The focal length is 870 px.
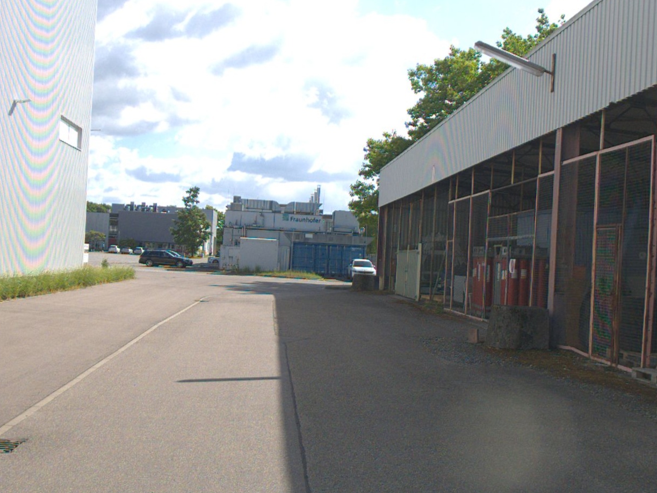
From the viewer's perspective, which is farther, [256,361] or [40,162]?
[40,162]

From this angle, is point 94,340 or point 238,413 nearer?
point 238,413

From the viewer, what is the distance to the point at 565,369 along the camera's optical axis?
12844 millimetres

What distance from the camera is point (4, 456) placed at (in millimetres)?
6697

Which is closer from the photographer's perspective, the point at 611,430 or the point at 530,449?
the point at 530,449

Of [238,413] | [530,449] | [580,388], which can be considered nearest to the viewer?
[530,449]

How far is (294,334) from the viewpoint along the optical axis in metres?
17.3

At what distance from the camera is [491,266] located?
23327 mm

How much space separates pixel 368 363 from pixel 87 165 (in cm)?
3162

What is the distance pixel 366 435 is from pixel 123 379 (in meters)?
4.22

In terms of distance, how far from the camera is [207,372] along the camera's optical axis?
11417 mm

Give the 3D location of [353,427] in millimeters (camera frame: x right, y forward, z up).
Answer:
(230, 8040, -1592)

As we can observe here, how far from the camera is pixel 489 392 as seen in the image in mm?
10407

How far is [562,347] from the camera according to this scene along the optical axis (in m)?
15.8

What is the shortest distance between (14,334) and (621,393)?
9961 millimetres

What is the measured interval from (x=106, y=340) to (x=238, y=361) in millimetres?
3337

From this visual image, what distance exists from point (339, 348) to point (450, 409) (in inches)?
236

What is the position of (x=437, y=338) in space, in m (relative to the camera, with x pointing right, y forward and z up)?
(2.17, 17.46, -1.75)

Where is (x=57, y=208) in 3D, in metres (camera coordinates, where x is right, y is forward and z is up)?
(-11.46, 36.04, 1.55)

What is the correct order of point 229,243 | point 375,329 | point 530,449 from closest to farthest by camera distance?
point 530,449
point 375,329
point 229,243

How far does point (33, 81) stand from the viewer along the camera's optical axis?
1247 inches

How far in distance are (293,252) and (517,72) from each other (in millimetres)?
52229

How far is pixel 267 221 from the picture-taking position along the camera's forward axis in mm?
76975
